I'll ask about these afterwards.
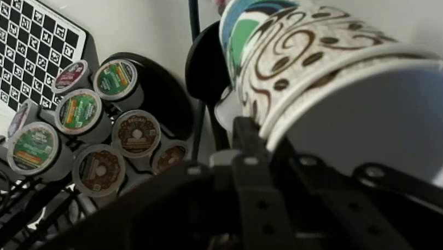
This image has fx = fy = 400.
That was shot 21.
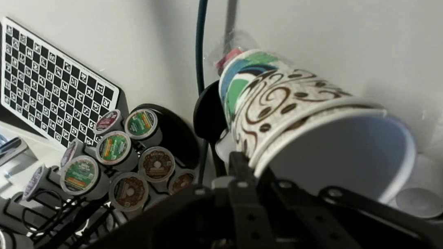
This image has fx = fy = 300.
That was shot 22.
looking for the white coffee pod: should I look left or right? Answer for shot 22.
Left.
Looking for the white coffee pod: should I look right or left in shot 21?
Left.
